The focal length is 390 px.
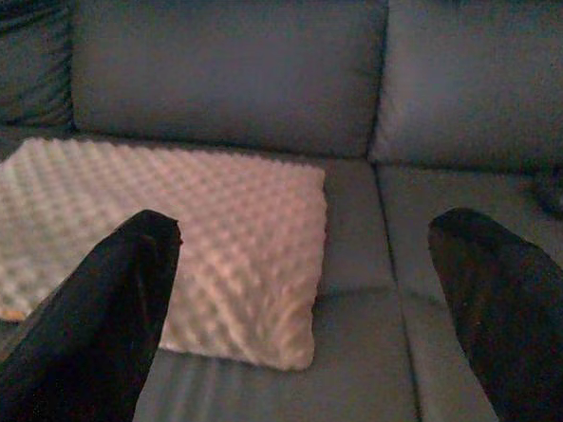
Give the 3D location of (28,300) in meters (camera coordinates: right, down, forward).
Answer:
(-0.222, 0.078, 0.335)

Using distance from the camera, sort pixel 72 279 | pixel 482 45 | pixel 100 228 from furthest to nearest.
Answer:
pixel 482 45 > pixel 100 228 > pixel 72 279

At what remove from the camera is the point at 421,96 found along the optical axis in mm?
602

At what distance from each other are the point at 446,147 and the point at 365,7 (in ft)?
0.840

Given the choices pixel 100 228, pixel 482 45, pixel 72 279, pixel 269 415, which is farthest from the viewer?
pixel 482 45

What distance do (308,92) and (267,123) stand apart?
0.083m

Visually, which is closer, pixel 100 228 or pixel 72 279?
pixel 72 279

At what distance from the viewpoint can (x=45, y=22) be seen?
0.633m

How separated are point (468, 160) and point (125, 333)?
646 mm

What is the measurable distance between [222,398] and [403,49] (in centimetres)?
54.8

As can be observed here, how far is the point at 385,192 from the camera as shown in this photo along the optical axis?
572 millimetres

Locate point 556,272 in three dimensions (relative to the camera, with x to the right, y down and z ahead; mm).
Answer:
(49, 11, 68)

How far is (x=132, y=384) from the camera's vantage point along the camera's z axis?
72 millimetres

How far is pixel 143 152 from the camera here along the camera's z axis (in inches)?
20.14

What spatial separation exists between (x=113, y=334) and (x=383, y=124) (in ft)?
2.040

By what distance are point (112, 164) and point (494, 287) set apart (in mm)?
492

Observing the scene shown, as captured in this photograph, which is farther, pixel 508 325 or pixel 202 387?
pixel 202 387

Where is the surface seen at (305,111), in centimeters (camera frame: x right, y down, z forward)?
(3.9, -16.3, 62.6)

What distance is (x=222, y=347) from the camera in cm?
33.7

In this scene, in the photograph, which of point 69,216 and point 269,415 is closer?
point 269,415

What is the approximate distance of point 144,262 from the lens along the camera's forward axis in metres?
0.075

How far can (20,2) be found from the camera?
24.05 inches

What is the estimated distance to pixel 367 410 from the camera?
1.098 ft
